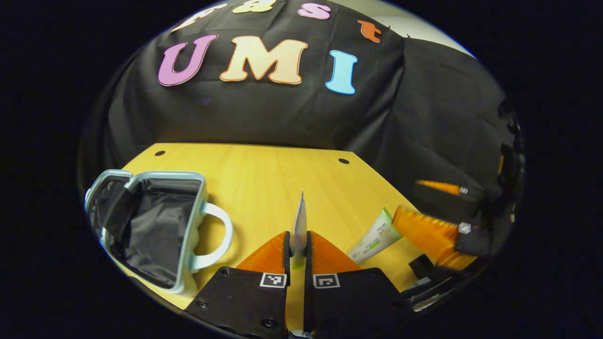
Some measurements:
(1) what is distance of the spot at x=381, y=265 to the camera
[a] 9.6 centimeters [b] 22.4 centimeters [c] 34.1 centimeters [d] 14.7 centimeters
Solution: [b]
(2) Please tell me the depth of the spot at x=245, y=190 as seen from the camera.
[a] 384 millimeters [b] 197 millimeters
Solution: [a]
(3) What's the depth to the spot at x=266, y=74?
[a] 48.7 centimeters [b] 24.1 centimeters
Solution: [a]
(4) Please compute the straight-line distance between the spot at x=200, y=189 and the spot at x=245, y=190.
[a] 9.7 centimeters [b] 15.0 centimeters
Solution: [b]
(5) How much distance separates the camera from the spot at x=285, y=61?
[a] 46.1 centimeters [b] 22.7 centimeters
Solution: [a]
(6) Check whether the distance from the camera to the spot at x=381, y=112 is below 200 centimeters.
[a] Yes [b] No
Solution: [a]
